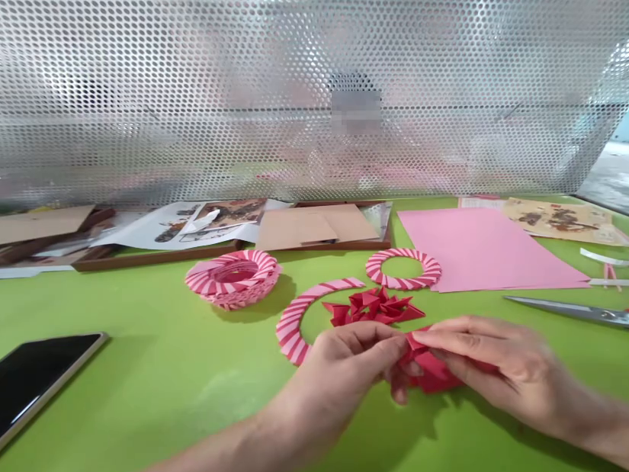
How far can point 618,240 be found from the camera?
299mm

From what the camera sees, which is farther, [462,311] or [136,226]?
[136,226]

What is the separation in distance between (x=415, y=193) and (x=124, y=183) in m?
0.878

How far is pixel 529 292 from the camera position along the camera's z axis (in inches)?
10.38

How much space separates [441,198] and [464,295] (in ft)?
1.253

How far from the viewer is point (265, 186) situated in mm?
727

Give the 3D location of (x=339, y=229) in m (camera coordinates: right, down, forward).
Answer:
(0.046, -0.016, 0.430)

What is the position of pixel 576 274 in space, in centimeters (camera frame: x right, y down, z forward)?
(35.5, 7.5, 26.4)

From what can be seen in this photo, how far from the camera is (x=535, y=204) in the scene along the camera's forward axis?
0.458 meters

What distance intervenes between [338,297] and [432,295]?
0.395 feet

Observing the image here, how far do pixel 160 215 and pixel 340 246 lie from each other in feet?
1.418

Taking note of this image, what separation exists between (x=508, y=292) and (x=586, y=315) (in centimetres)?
7.7

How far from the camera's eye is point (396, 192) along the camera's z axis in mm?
595

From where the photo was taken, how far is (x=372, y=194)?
0.603m

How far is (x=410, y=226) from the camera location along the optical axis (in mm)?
448

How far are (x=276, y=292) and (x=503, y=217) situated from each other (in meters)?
0.471

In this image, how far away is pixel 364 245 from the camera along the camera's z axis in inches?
15.26

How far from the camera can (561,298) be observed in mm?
245

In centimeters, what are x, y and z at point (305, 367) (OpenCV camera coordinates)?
(-0.3, 11.6, 17.7)
